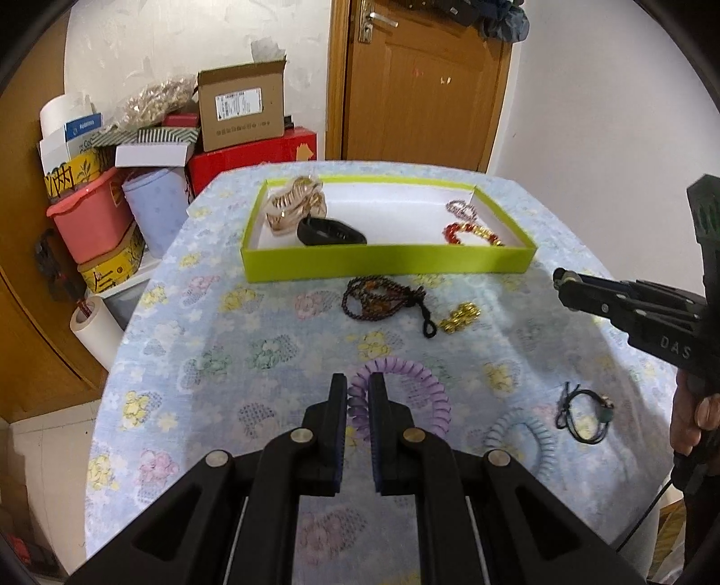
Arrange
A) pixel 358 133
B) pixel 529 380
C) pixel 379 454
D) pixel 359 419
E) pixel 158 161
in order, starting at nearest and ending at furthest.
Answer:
pixel 379 454 < pixel 359 419 < pixel 529 380 < pixel 158 161 < pixel 358 133

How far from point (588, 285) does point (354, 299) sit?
6.75 inches

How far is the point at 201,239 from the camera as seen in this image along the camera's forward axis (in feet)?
0.86

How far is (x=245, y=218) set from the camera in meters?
0.29

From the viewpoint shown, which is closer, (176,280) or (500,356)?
(500,356)

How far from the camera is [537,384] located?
6.46 inches

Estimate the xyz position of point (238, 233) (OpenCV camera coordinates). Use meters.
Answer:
(-0.124, -0.080, 0.269)

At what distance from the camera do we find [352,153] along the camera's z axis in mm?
941

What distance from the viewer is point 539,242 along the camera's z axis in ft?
1.00

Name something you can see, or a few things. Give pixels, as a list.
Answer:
- gold chain [461,317]
- purple spiral hair tie [405,391]

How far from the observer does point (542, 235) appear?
0.32 metres

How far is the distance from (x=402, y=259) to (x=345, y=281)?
0.161 ft

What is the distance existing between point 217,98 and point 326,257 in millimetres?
696

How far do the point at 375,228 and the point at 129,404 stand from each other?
0.900ft

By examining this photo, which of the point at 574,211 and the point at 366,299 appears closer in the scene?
the point at 366,299

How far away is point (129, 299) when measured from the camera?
0.64 metres

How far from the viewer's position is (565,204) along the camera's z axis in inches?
37.83

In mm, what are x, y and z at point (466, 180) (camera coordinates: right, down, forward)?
(201, -231, 432)
